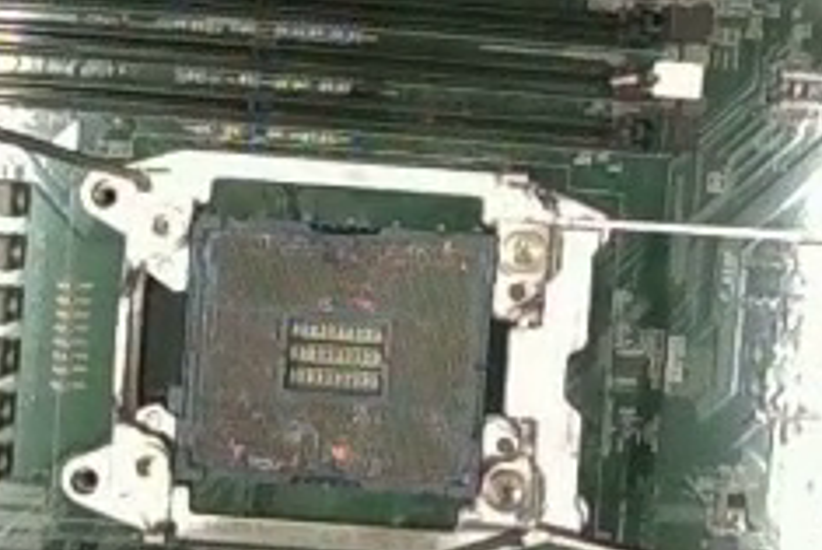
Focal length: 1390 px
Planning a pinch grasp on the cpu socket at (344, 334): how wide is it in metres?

Around 0.088 metres across.

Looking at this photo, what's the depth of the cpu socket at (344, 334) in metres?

Around 0.271 metres.

